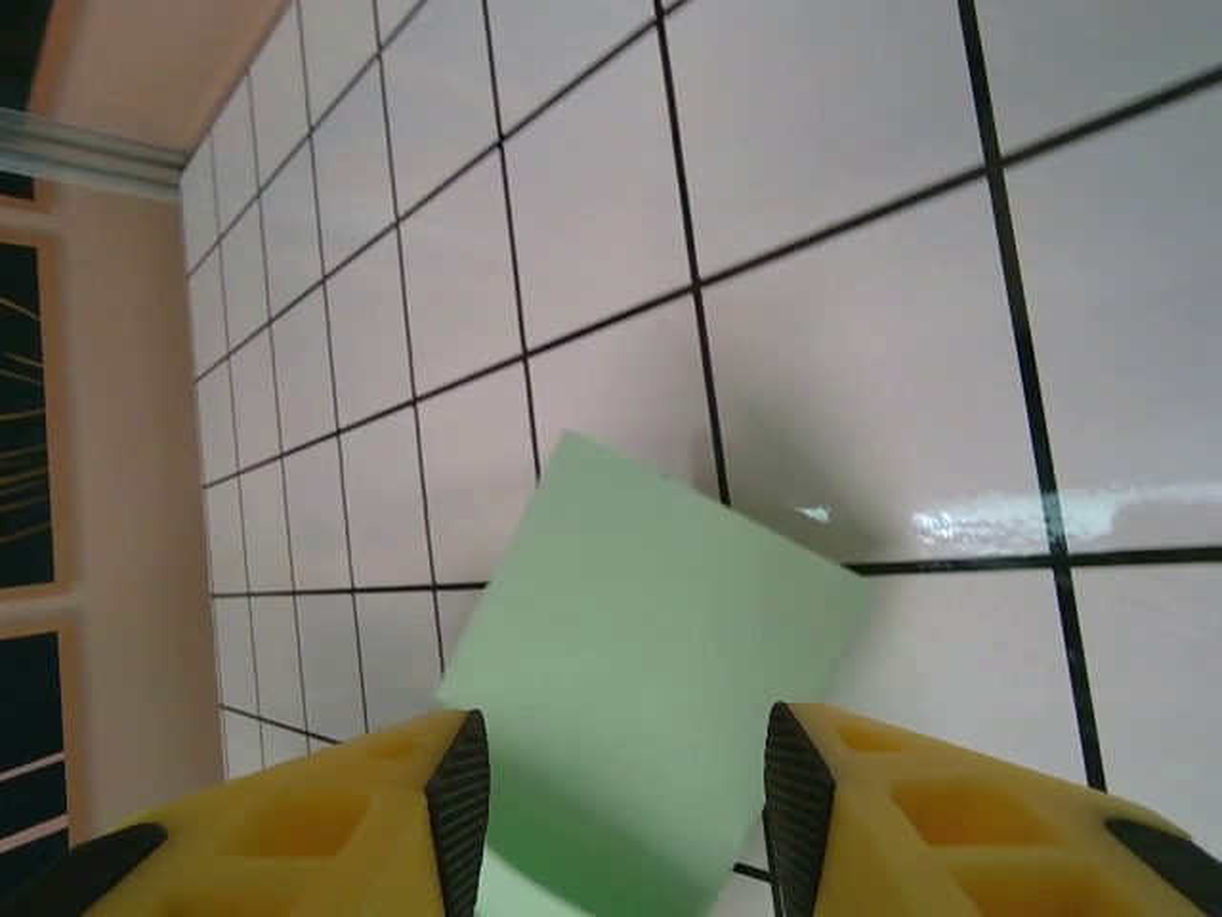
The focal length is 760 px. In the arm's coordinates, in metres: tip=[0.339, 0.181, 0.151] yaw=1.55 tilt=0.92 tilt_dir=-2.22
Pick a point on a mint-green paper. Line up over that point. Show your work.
Mint-green paper: at (638, 635)
Going straight down, the gripper lands at: (1032, 606)
Error right in the image ~ -0.074 m
Error up in the image ~ -0.007 m
Image right, in the arm's axes = (cos(yaw), sin(yaw)) = (cos(1.55), sin(1.55)) = (0.021, 1.000)
Image up, in the arm's axes = (-sin(yaw), cos(yaw)) = (-1.000, 0.021)
Move = error right * image right + error up * image up = -0.074 * (0.021, 1.000) + (-0.007) * (-1.000, 0.021) = (0.005, -0.074) m
Target = tip + move = (0.339, 0.181) + (0.005, -0.074) = (0.344, 0.107) m
Distance to move = sqrt(0.005**2 + (-0.074)**2) = 0.074 m
Lined up to begin with (within 0.02 m)? 0.074 >= 0.02, so no
